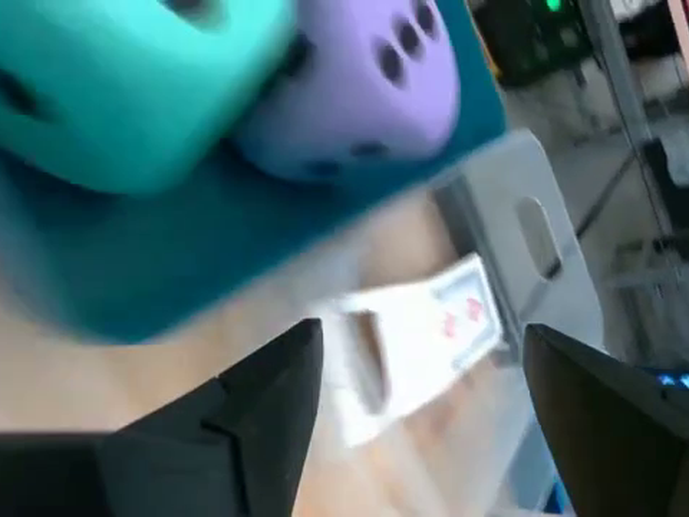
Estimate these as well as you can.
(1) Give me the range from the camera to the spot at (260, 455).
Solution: 6.8 centimeters
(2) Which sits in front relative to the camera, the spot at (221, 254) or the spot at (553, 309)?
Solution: the spot at (221, 254)
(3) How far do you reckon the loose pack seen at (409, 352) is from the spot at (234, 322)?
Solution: 8.5 centimeters
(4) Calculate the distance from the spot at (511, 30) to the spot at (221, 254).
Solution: 274.0 centimeters
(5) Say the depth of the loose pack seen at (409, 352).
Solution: 22.8 centimeters
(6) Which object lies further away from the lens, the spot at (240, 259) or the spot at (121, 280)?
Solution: the spot at (240, 259)
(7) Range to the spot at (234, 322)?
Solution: 20.2 centimeters
